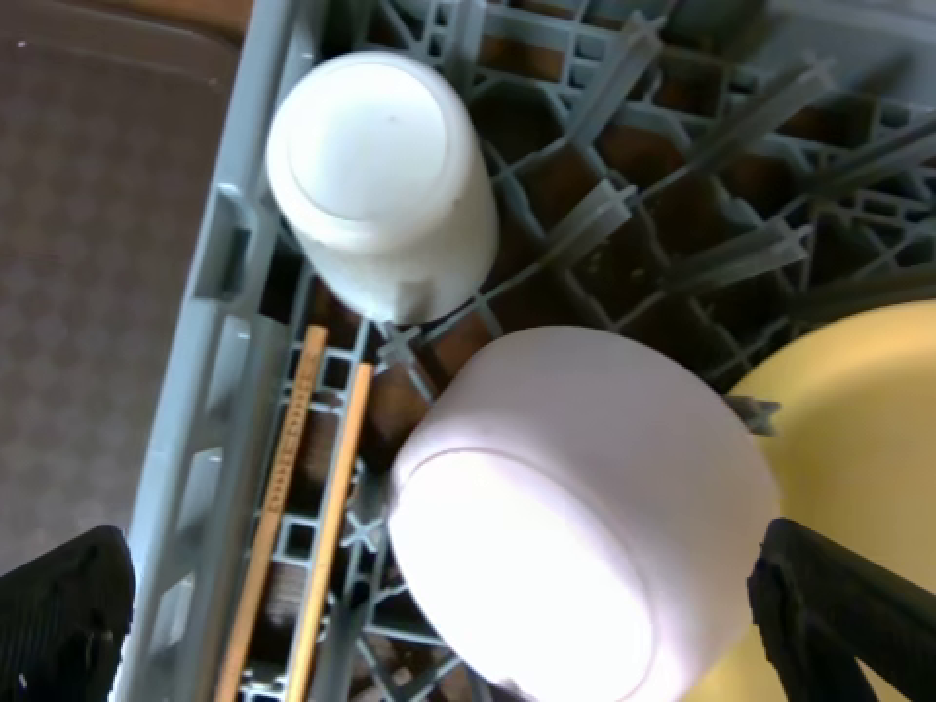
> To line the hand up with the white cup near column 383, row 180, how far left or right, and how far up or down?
left 0.5 inches, up 1.7 inches
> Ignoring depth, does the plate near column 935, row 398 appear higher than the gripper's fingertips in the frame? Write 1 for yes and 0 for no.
1
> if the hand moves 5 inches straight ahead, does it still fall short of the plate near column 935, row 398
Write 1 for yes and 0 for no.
0
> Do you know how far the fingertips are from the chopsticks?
6.1 inches
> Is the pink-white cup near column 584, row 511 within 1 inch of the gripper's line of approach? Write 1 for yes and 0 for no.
0
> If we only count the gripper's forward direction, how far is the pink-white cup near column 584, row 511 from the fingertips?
1.9 inches
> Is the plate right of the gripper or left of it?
right
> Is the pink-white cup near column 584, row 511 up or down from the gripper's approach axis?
down
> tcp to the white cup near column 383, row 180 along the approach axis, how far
3.9 inches
